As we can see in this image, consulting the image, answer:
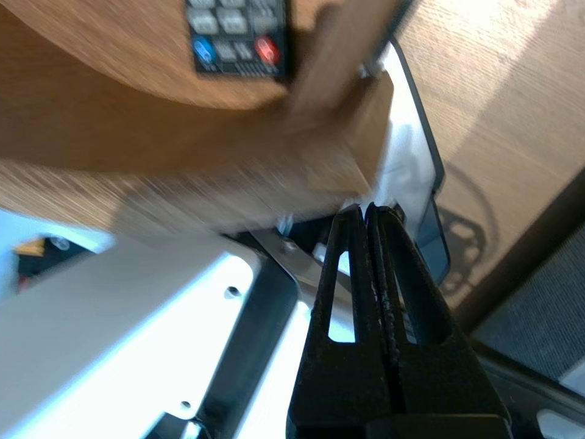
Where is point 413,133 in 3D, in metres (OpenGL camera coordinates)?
(0.138, 0.098, -0.443)

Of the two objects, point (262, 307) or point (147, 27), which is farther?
point (262, 307)

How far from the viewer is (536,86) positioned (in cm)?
60.1

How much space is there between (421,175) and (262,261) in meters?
0.29

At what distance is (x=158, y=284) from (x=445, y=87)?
60.3 cm

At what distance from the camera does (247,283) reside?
0.794 feet

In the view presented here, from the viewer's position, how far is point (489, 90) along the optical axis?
0.62m

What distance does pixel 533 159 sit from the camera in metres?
0.65

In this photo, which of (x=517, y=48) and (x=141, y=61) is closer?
(x=141, y=61)

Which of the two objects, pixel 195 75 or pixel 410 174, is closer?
pixel 195 75

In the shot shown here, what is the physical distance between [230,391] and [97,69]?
0.702 feet

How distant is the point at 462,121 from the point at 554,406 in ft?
1.72

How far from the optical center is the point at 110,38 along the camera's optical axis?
0.653 ft

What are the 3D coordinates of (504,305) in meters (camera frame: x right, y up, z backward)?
(0.368, -0.149, -0.660)

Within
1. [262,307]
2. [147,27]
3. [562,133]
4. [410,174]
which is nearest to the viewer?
[147,27]

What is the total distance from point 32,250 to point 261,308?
158 mm

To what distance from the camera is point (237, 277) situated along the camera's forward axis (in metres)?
0.24

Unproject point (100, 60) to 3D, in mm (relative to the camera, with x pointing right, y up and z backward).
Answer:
(-97, 81, -206)

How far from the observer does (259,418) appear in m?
0.27

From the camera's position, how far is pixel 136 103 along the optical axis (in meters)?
0.20

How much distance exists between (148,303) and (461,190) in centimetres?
65.5

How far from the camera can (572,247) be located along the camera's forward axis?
56.3 centimetres

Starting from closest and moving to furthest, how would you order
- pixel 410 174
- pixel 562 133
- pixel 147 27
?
pixel 147 27
pixel 410 174
pixel 562 133
